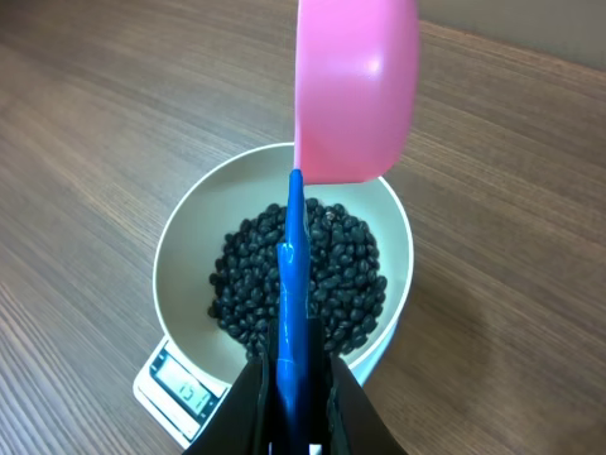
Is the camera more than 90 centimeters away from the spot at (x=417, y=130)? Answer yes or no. no
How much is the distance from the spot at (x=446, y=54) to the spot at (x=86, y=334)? 45.1 centimeters
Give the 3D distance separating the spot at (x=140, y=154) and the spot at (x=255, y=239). 22.8 centimeters
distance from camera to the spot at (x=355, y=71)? 10.5 centimeters
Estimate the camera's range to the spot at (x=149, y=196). 43.2 centimeters
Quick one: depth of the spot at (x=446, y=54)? 42.4 centimeters
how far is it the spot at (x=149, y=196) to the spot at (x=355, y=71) 37.1 centimeters
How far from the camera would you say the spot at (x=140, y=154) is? 46.2 centimeters
